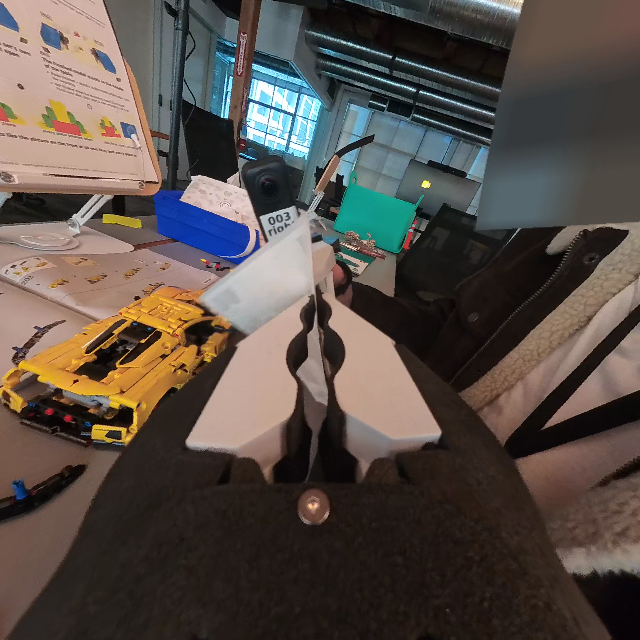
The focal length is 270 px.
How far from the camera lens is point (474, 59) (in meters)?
3.981

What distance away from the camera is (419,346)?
41.1cm

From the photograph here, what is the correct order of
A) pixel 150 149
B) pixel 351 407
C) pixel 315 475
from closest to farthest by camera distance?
1. pixel 351 407
2. pixel 315 475
3. pixel 150 149

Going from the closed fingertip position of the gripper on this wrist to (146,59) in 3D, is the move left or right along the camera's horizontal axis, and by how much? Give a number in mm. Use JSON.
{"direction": "left", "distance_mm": 2399}

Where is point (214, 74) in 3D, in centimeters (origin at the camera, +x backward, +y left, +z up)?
(-487.3, 191.5, 444.9)

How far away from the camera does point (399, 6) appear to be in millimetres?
2626

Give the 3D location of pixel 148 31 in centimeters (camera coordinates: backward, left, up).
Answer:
(-359.9, 230.3, 386.7)

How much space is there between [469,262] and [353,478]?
1248 millimetres

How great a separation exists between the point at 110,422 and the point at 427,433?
275mm

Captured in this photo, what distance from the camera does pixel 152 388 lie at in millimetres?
240

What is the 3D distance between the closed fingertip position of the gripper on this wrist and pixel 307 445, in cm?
20.7

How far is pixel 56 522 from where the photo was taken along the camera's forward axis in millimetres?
184

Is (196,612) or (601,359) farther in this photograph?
(601,359)

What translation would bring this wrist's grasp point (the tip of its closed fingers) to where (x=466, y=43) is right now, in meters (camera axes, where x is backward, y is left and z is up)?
(-3.659, -2.075, 3.916)

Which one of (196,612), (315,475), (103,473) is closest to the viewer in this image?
(196,612)

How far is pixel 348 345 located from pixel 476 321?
0.301m

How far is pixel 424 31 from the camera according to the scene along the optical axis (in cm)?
383.8

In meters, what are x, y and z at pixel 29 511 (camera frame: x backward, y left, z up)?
(-0.183, 0.199, -0.131)

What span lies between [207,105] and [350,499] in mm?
6706

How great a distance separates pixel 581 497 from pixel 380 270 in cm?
96.7

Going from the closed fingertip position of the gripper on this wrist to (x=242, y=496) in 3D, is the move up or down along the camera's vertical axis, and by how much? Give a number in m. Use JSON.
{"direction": "down", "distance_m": 0.048}

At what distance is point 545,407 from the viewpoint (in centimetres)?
24.7

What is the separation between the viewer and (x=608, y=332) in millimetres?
227

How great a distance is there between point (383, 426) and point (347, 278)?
8.35 inches

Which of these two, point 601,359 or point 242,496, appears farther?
point 601,359

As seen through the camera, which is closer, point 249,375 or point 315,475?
point 249,375

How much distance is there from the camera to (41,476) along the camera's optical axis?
0.202 m
